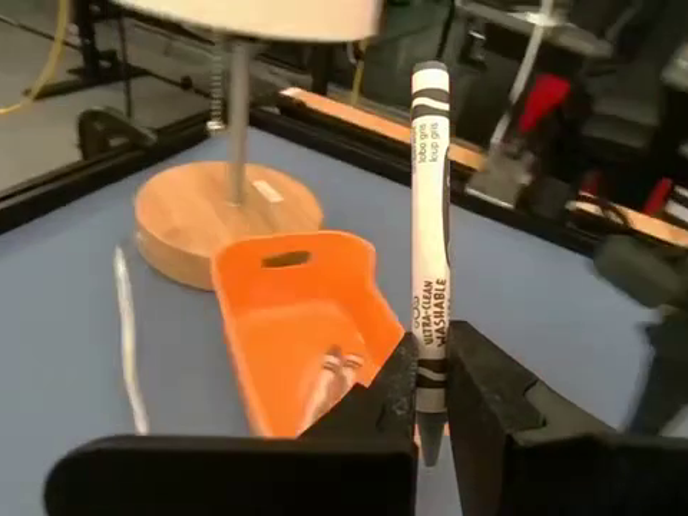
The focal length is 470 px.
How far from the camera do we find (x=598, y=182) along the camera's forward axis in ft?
1.490

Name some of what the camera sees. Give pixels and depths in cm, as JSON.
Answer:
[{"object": "orange tray", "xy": [300, 330], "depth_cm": 31.1}]

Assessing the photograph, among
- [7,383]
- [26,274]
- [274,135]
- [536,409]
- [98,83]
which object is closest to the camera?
[536,409]

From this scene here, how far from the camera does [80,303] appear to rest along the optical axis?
0.987 feet

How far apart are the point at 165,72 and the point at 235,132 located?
9.912ft

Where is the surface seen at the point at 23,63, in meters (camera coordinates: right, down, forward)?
(-1.752, -1.064, 2.625)

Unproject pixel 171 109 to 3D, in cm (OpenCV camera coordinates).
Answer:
(-92.4, -79.7, 254.2)

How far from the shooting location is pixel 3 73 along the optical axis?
97.78 inches

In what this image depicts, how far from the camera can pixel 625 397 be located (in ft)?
1.038

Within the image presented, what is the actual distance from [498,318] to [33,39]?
3.556 m

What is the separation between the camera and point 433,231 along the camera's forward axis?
0.096 m

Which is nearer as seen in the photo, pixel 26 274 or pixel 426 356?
pixel 426 356

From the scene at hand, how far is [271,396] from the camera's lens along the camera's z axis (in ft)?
0.876

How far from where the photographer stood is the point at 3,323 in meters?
0.279

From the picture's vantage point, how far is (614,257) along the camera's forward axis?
198 mm

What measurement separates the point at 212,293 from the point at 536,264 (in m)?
0.293

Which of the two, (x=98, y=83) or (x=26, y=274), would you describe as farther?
(x=98, y=83)

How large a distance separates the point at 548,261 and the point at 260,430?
34.1 cm
